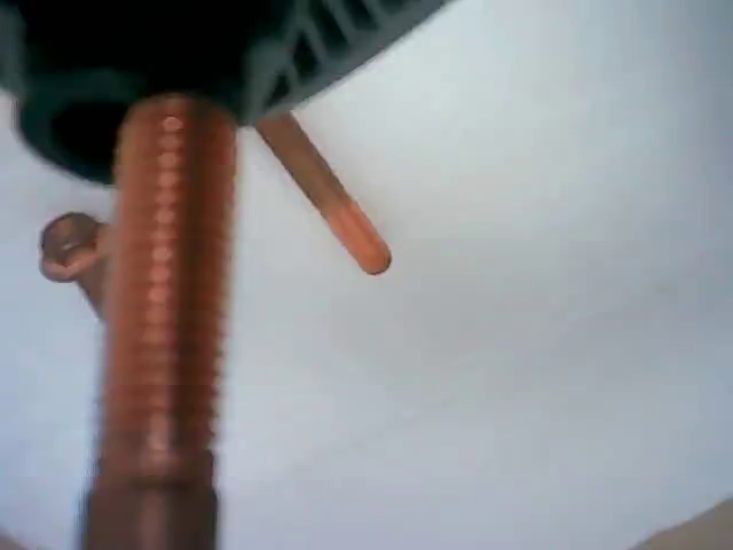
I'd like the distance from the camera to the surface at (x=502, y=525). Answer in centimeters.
Roughly 26.3 centimeters.
